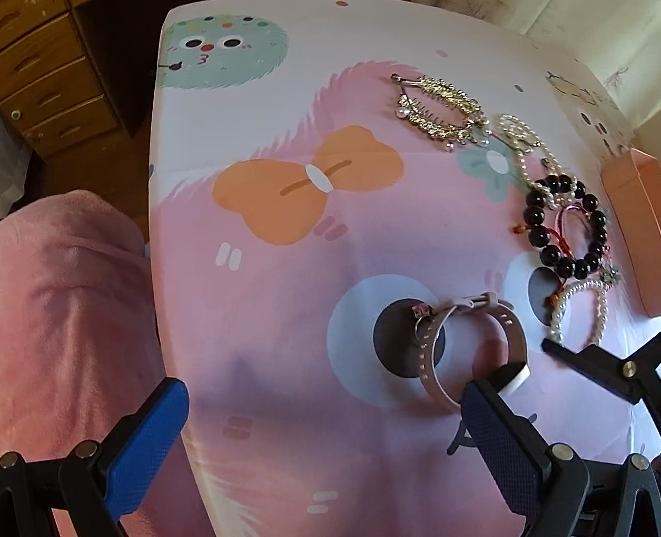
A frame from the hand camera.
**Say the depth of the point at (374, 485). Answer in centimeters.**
Approximately 13.7cm.

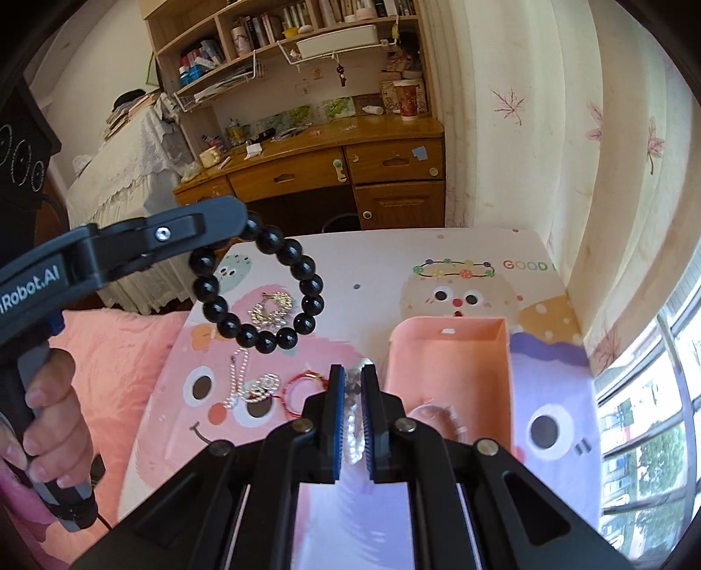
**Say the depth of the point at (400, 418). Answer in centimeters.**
Approximately 8.2cm.

